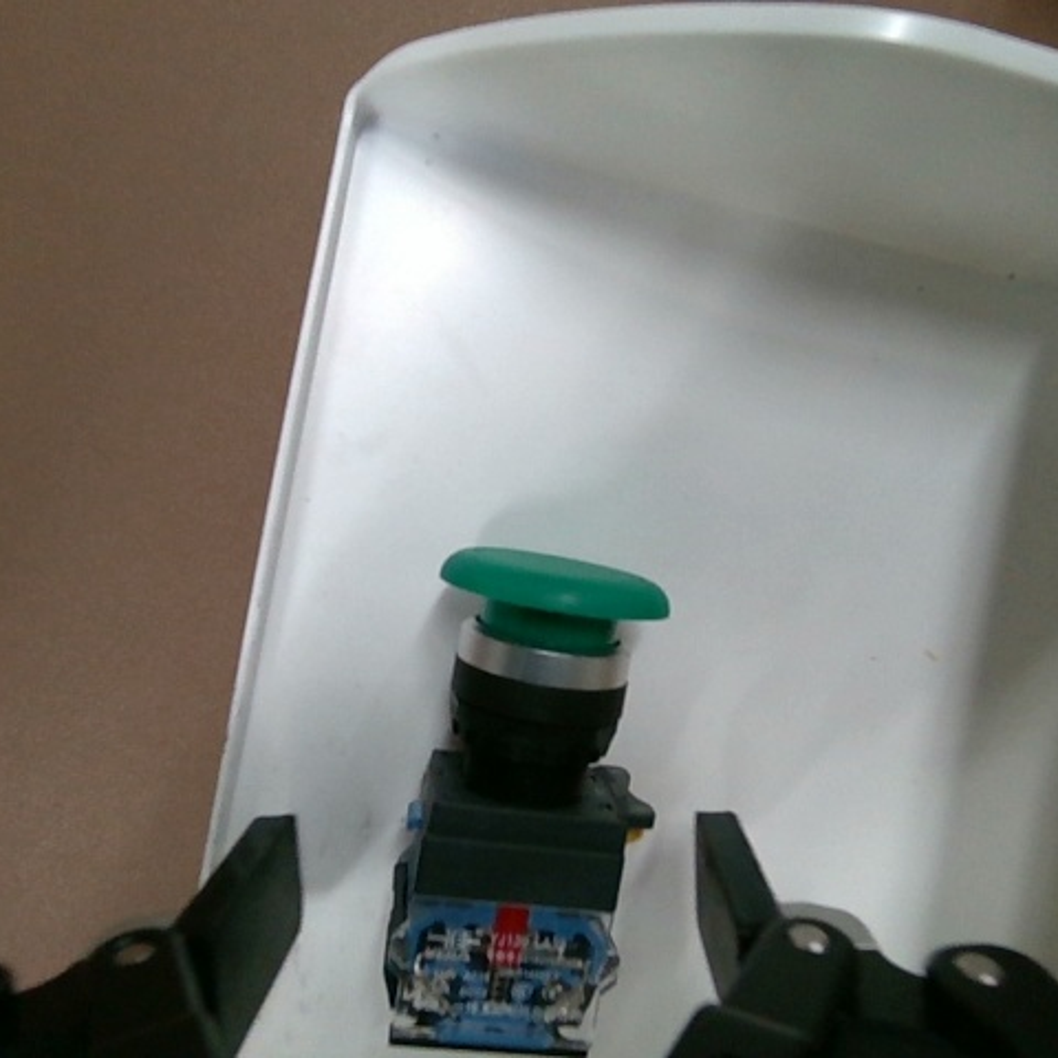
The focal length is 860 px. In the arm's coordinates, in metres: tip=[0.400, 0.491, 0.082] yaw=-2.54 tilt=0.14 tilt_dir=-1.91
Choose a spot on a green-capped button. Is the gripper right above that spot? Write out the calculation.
Green-capped button: pixel (523, 748)
Spot straight below the gripper: (495, 842)
Gap right in the picture ≈ 0.004 m
Gap up in the picture ≈ 0.027 m
Picture right, in the arm's axes = (cos(yaw), sin(yaw)) = (cos(-2.54), sin(-2.54)) = (-0.824, -0.566)
Picture up, in the arm's axes = (-sin(yaw), cos(yaw)) = (0.566, -0.824)
Move = gap right × picture right + gap up × picture up = 0.004 × (-0.824, -0.566) + 0.027 × (0.566, -0.824) = (0.012, -0.025) m
New position = tip + move = (0.400, 0.491) + (0.012, -0.025) = (0.412, 0.466) m
Distance to move = √(0.012² + (-0.025)²) = 0.028 m
Lined up (within 0.02 m)? 0.028 ≥ 0.02, so no
